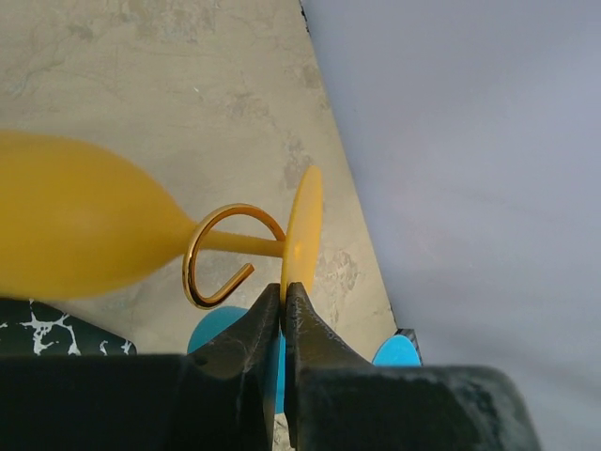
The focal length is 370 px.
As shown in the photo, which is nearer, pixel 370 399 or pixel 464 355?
pixel 370 399

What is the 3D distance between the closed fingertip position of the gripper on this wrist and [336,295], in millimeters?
524

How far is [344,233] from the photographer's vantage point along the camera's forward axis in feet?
2.277

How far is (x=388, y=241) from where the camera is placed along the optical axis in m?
0.773

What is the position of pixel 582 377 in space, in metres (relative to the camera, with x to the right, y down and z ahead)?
(0.486, 0.260, 0.632)

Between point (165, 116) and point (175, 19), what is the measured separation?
0.133 m

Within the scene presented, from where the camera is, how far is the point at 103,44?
0.394 meters

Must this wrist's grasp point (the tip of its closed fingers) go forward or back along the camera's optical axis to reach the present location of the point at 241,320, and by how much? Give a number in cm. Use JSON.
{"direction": "back", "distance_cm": 4.8}

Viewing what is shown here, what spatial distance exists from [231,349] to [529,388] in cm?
81.6

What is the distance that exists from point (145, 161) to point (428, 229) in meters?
0.521

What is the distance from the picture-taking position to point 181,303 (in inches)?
17.12

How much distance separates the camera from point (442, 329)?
30.30 inches

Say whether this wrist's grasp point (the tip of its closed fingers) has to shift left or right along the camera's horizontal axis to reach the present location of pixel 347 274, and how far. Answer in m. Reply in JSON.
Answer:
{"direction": "right", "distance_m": 0.088}

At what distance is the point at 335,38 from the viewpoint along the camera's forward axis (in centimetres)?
69.0

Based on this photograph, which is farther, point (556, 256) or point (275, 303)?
point (556, 256)

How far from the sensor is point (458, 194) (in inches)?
25.66

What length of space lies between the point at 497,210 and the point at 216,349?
2.122 feet

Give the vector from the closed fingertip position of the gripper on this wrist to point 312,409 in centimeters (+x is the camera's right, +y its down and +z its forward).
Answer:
(0.9, -1.0, -11.8)

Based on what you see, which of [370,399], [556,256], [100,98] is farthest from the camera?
[556,256]

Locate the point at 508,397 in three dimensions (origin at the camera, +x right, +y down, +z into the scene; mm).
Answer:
(18, 15, 31)

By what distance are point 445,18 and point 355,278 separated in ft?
1.531

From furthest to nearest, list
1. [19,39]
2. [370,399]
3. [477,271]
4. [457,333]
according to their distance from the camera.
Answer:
[457,333], [477,271], [19,39], [370,399]

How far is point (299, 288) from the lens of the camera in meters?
0.133

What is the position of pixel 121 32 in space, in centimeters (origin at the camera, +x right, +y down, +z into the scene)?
(-20.9, -22.3, 41.0)

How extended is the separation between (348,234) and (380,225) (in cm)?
10.2

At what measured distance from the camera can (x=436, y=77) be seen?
608 mm

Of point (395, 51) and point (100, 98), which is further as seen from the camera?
point (395, 51)
